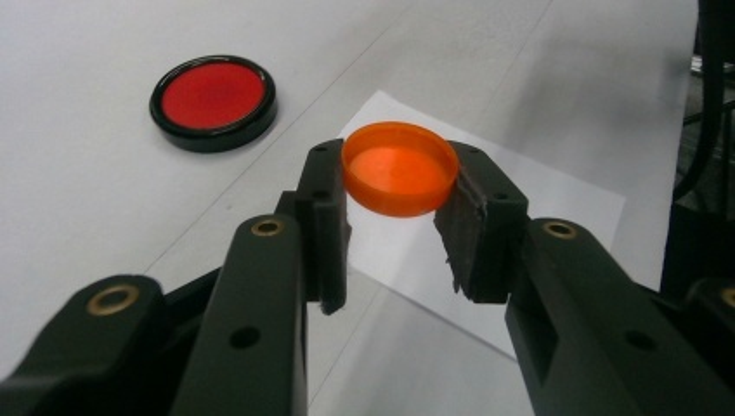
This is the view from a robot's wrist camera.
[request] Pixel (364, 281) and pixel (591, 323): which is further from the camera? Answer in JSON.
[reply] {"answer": "pixel (364, 281)"}
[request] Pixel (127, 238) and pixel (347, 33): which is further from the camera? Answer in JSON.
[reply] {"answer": "pixel (347, 33)"}
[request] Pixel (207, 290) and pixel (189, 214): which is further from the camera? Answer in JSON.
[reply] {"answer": "pixel (189, 214)"}
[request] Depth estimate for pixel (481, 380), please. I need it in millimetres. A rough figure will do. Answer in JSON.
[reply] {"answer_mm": 146}
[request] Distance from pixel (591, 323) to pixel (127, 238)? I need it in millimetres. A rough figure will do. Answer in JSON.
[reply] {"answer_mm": 188}
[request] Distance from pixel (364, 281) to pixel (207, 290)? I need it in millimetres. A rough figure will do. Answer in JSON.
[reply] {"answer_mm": 99}
